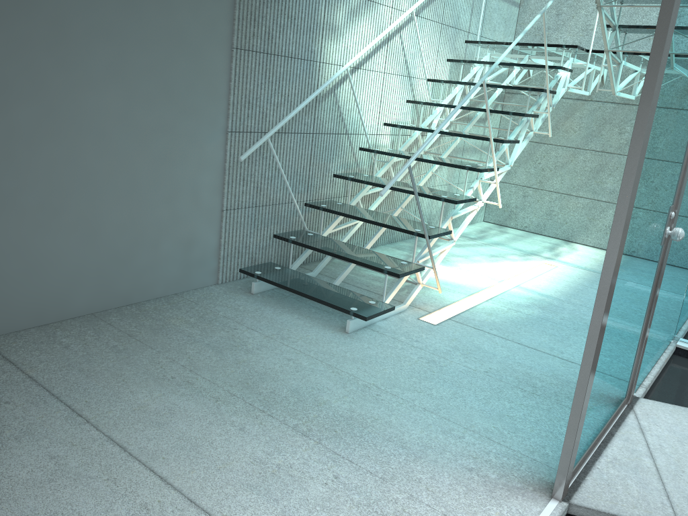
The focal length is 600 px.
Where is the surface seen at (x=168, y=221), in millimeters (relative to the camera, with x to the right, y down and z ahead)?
(-838, -76, 2839)

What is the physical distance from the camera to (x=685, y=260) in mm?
2746

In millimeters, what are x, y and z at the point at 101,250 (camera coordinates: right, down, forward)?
(-1056, 56, 2596)

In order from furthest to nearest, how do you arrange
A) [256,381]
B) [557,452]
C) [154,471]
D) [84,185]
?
1. [84,185]
2. [256,381]
3. [557,452]
4. [154,471]

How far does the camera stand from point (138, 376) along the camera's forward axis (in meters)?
2.14

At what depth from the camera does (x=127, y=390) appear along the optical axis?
6.68 feet

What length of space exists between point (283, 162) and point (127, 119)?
3.27ft

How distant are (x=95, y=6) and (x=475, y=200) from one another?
205 cm

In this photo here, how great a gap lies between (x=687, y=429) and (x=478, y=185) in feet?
5.50

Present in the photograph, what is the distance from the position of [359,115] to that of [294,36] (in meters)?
0.67

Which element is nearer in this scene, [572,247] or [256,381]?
[256,381]

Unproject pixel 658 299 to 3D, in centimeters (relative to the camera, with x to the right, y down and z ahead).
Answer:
(124, 25, 234)

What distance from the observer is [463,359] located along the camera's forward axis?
2.59 m

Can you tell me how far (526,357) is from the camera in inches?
105

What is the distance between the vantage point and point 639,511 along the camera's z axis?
1702mm

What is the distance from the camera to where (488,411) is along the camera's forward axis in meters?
2.17

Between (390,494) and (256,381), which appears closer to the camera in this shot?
(390,494)

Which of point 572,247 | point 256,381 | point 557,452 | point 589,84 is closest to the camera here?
point 557,452

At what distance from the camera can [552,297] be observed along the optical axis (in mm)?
3591

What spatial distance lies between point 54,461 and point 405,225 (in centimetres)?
197

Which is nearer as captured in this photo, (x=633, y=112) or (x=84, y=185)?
(x=84, y=185)

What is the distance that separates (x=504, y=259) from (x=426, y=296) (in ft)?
4.11

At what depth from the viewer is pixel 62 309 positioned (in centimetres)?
252
